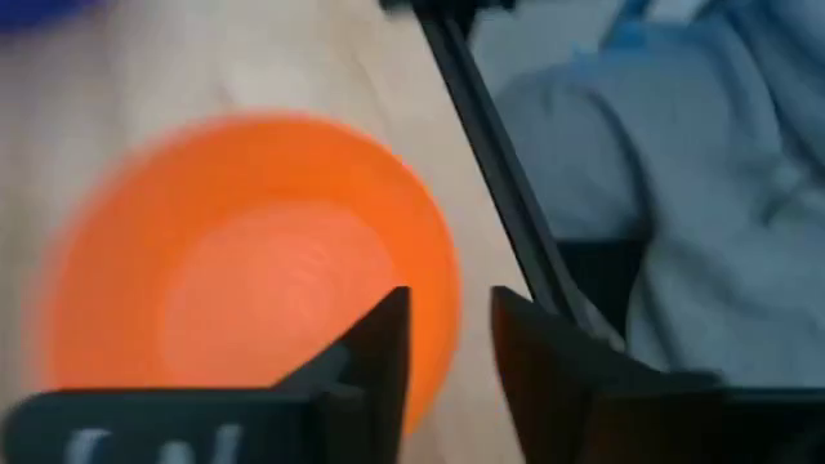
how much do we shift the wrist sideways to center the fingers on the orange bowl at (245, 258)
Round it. left: 7 centimetres
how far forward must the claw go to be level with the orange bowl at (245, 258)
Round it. 4 centimetres
